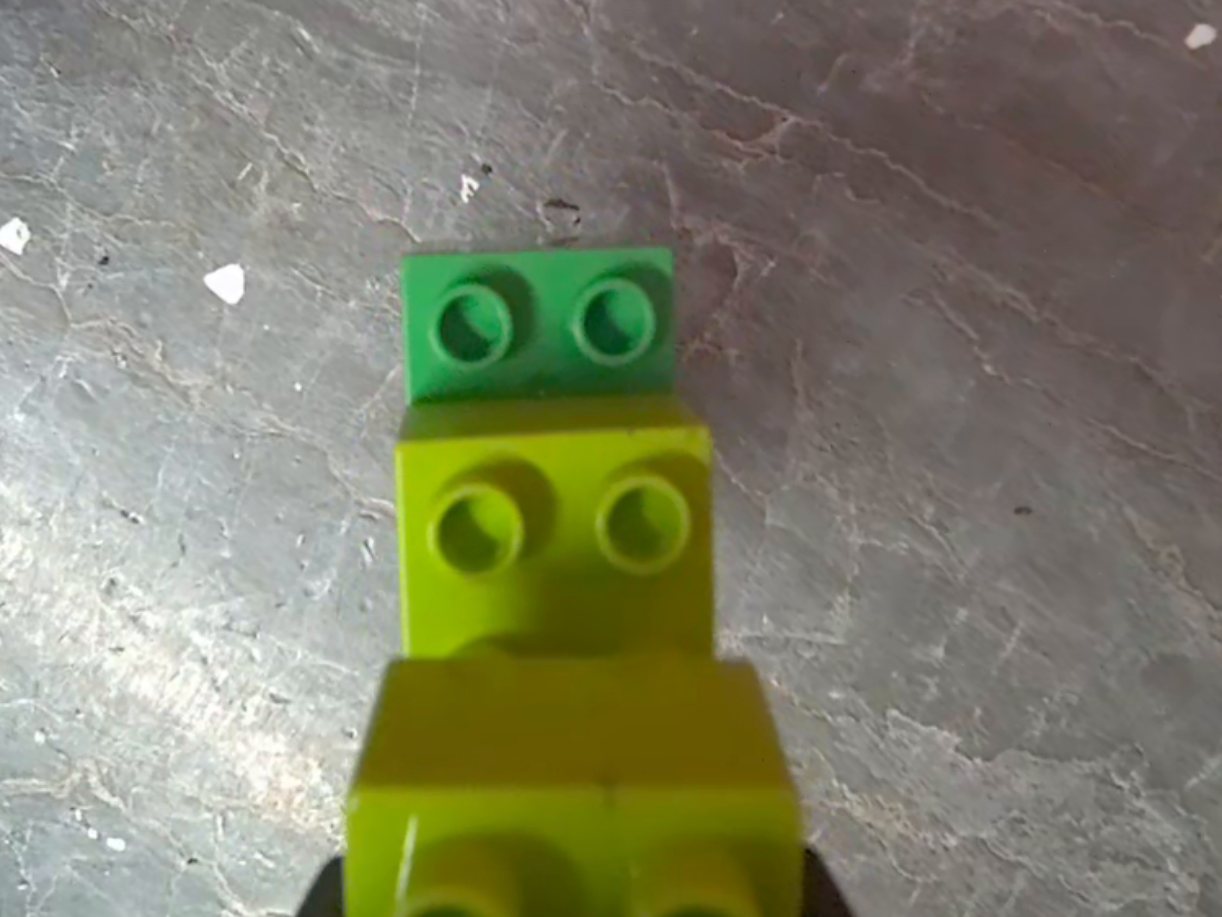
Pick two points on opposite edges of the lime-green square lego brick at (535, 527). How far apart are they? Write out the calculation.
Physical size: about 3.1 cm
Edges: (402, 527), (712, 527)
Size in pixels = 712 - 402 = 310 px
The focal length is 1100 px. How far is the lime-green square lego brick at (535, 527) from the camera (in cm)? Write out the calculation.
Depth = focal length * physical size / size in pixels = 1100 * 3.1 / 310 = 11.0 cm
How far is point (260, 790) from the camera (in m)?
0.266
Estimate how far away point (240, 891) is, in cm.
26.7
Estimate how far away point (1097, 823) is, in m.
0.284
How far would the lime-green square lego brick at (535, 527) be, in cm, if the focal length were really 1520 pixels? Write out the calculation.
Depth = focal length * physical size / size in pixels = 1520 * 3.1 / 310 = 15.2 cm
